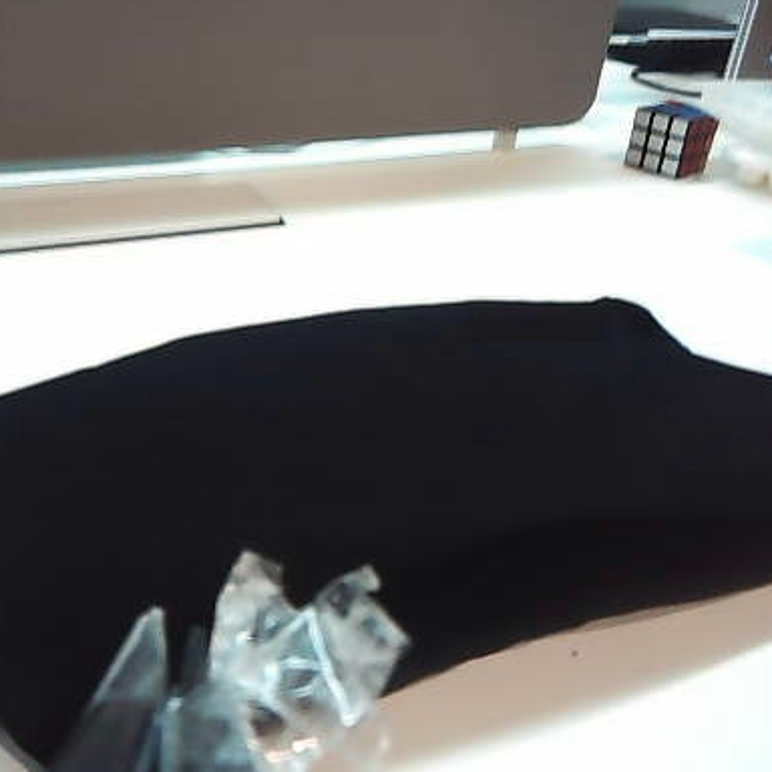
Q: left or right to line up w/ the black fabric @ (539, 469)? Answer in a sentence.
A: Horizontally, the black fabric @ (539, 469) is offset from the gripper to the right.
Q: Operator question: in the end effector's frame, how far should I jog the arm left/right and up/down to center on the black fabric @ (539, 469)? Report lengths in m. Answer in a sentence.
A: To center the black fabric @ (539, 469) on the tool axis, the gripper moves 0.130 meters right and 0.186 meters down.
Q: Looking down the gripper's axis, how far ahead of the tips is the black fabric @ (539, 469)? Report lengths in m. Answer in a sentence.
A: The fingertips would draw even with the black fabric @ (539, 469) after a forward move of 0.256 meters.
